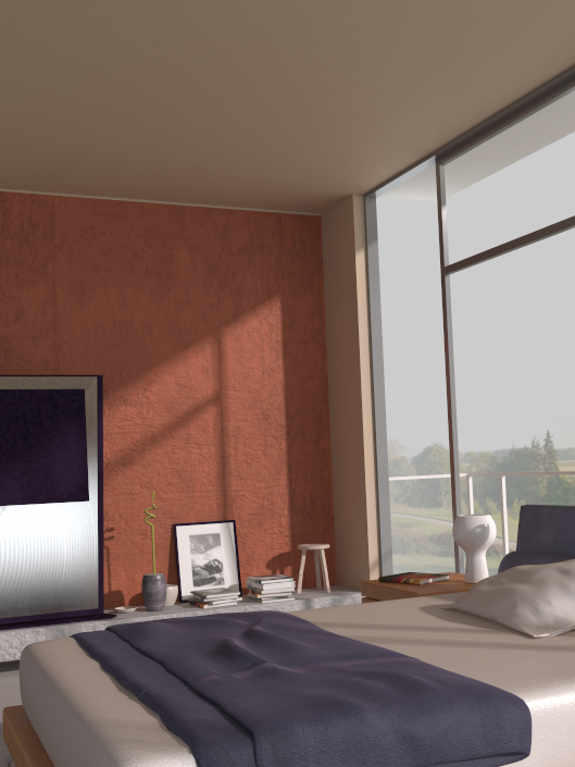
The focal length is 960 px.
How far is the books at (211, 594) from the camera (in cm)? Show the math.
Opposite edges: (190, 594), (237, 591)
True size ~ 32.6 cm
Apparent size = sqrt((237 - 190)**2 + (594 - 591)**2) = 47 px
Distance = focal length * true size / apparent size = 960 * 32.6 / 47 = 665.9 cm
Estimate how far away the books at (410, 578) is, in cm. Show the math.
Opposite edges: (380, 577), (449, 579)
True size ~ 36.2 cm
Apparent size = sqrt((449 - 380)**2 + (579 - 577)**2) = 69 px
Distance = focal length * true size / apparent size = 960 * 36.2 / 69 = 503.7 cm
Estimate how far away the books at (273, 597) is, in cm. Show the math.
Opposite edges: (246, 597), (294, 597)
True size ~ 33.8 cm
Apparent size = 294 - 246 = 48 px
Distance = focal length * true size / apparent size = 960 * 33.8 / 48 = 676.0 cm
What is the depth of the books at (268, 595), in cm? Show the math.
Opposite edges: (248, 596), (293, 595)
True size ~ 32.1 cm
Apparent size = sqrt((293 - 248)**2 + (596 - 595)**2) = 45 px
Distance = focal length * true size / apparent size = 960 * 32.1 / 45 = 684.8 cm
